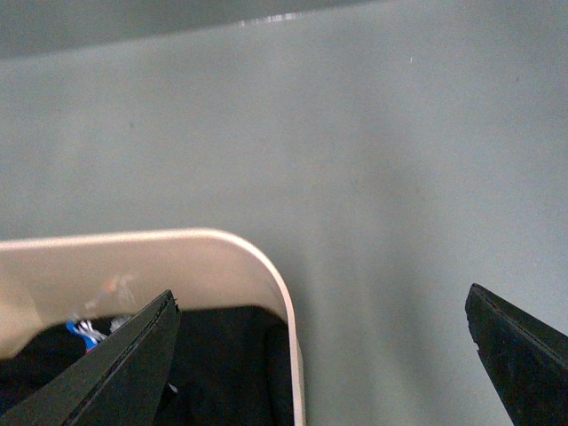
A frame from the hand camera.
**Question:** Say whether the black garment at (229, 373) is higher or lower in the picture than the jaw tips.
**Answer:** lower

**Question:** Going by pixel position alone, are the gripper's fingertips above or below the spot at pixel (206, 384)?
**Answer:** above

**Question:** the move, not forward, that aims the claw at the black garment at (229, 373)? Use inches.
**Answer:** 1.9 in to the left / 6.4 in down

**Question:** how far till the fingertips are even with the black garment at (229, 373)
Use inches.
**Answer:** 3.7 in

